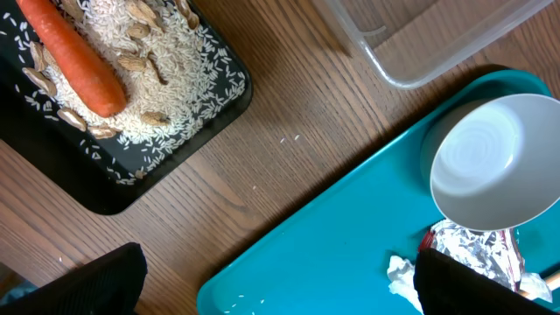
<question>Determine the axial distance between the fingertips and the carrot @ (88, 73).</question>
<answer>149 mm</answer>
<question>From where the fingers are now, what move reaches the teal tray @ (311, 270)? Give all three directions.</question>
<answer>Right: 35 mm / down: 182 mm / forward: 160 mm</answer>
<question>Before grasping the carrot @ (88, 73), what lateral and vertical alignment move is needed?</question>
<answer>Left: 146 mm / up: 35 mm</answer>
